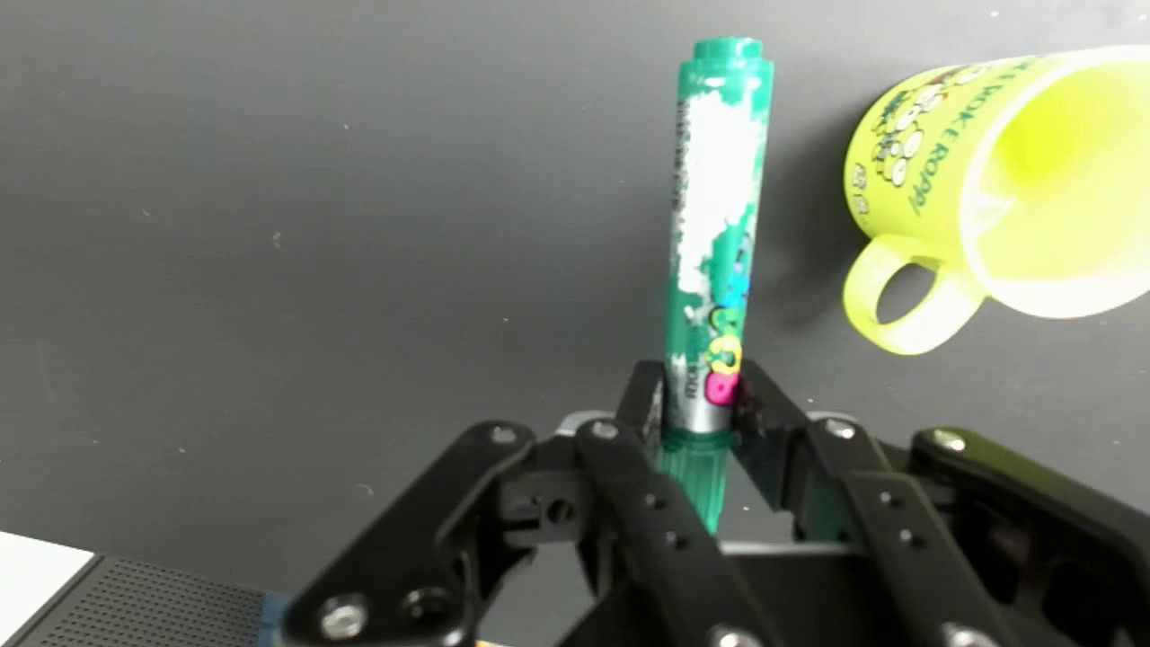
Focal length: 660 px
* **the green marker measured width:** 1.7 centimetres
